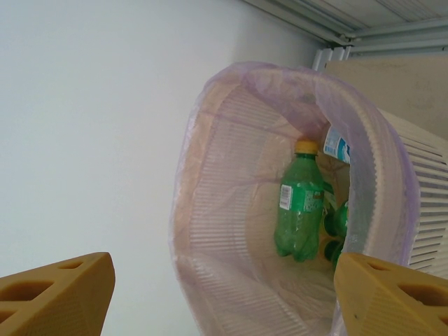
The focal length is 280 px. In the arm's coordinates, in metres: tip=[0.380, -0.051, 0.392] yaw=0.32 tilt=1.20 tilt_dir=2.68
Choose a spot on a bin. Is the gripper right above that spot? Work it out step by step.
Bin: at (232, 232)
Spot straight below the gripper: (391, 256)
Error right in the picture ≈ -0.252 m
Error up in the picture ≈ 0.016 m
Picture right, in the arm's axes = (cos(yaw), sin(yaw)) = (cos(0.32), sin(0.32)) = (0.949, 0.315)
Picture up, in the arm's axes = (-sin(yaw), cos(yaw)) = (-0.315, 0.949)
Move = error right × picture right + error up × picture up = -0.252 × (0.949, 0.315) + 0.016 × (-0.315, 0.949) = (-0.244, -0.064) m
New position = tip + move = (0.380, -0.051) + (-0.244, -0.064) = (0.136, -0.115) m
Distance to move = √((-0.244)² + (-0.064)²) = 0.252 m
Lined up (within 0.02 m)? 0.252 ≥ 0.02, so no
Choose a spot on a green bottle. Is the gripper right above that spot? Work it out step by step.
Green bottle: at (299, 210)
Spot straight below the gripper: (391, 256)
Error right in the picture ≈ -0.185 m
Error up in the picture ≈ 0.043 m
Picture right, in the arm's axes = (cos(yaw), sin(yaw)) = (cos(0.32), sin(0.32)) = (0.949, 0.315)
Picture up, in the arm's axes = (-sin(yaw), cos(yaw)) = (-0.315, 0.949)
Move = error right × picture right + error up × picture up = -0.185 × (0.949, 0.315) + 0.043 × (-0.315, 0.949) = (-0.189, -0.017) m
New position = tip + move = (0.380, -0.051) + (-0.189, -0.017) = (0.191, -0.068) m
Distance to move = √((-0.189)² + (-0.017)²) = 0.190 m
Lined up (within 0.02 m)? 0.190 ≥ 0.02, so no
